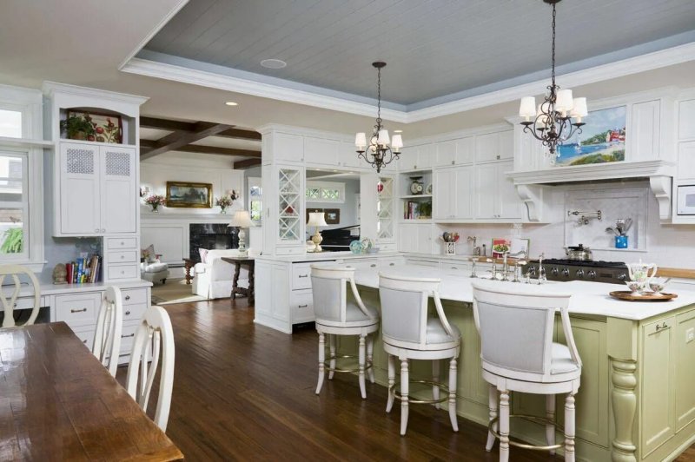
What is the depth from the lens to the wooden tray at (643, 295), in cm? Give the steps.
Edges: (609, 294), (676, 297)
Real size across the line of sight ≈ 38.3 cm
Size in the image = √((676 - 609)² + (297 - 294)²) = 67 px
Focal length ≈ 480 px
Distance = focal length × real size / size in the image = 480 × 38.3 / 67 = 274.4 cm
